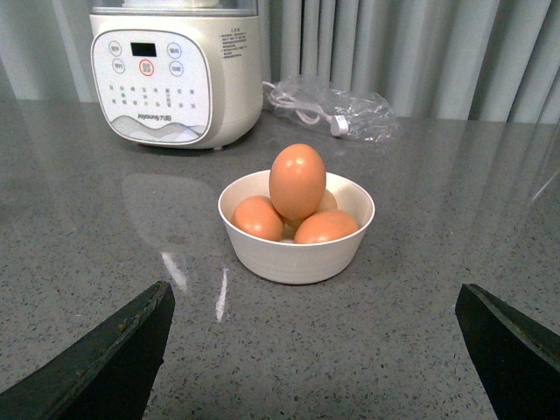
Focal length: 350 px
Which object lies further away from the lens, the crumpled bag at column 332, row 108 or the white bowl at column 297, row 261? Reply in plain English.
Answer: It would be the crumpled bag.
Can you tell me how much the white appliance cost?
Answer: I can't tell from the photo.
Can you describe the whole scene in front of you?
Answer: A white bowl holding several brown eggs sits on a dark speckled surface, with one egg stacked on top of the others. Behind it are a white kitchen appliance with a control panel and a clear plastic bag next to a white cable and plug. A pale paneled wall is in the background, and two dark gripper fingers show at the bottom corners.
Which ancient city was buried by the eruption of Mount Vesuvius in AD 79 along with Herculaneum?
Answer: Pompeii
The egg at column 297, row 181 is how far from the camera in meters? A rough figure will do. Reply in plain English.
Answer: Roughly 0.24 m from the viewpoint.
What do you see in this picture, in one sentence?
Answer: A white bowl of brown eggs stands on a dark speckled countertop, with a white appliance and a clear plastic bag behind it.
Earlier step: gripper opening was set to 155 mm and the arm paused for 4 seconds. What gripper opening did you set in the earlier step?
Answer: The gripper opening was set to 155 mm.
